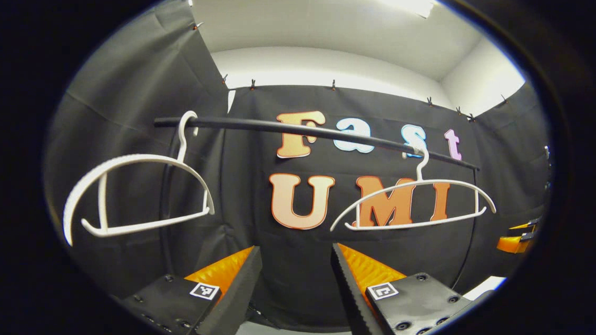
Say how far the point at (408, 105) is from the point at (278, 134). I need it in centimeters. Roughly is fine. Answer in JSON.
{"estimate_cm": 96}
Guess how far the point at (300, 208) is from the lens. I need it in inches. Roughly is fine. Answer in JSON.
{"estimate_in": 31}
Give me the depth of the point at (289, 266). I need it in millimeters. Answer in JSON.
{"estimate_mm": 756}
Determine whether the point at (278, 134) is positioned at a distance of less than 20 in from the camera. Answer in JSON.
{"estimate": false}
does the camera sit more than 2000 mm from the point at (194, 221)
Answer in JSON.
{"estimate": false}
